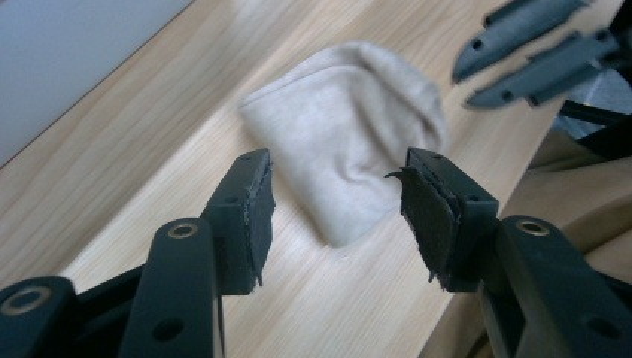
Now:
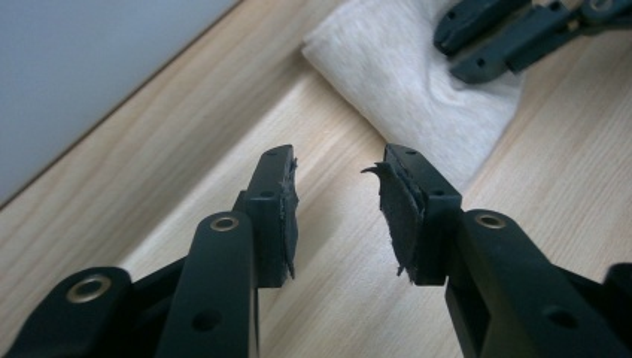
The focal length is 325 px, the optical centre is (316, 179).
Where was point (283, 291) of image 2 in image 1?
hidden
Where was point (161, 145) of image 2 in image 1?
[88, 169]
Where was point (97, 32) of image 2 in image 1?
[20, 89]
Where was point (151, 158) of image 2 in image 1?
[79, 182]
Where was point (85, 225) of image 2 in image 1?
[16, 247]
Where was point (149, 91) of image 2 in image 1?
[72, 117]
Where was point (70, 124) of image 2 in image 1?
out of view
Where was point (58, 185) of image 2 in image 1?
out of view
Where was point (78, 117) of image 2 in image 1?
out of view
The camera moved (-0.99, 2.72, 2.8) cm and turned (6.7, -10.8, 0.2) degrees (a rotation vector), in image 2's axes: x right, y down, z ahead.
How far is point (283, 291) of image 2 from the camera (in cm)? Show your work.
Match in image 1: hidden, so can't triangulate
Depth: about 12.6 cm
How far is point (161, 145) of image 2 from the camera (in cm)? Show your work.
Match in image 1: (88, 169)
Lens distortion: small
Without the rotation = (88, 169) rotated by (-6.7, 10.8, -0.2) degrees = (169, 207)
Disparity in y = 207 - 145 = 62 px
Pixels from centre = 207 - 179 = 28 px
Depth = (focal length * move down - pixels from centre * move ahead) / disparity = (325 * 2.72 - 28 * 2.8) / 62 = (884 - 78.4) / 62 = 805.6 / 62 = 13.0 cm
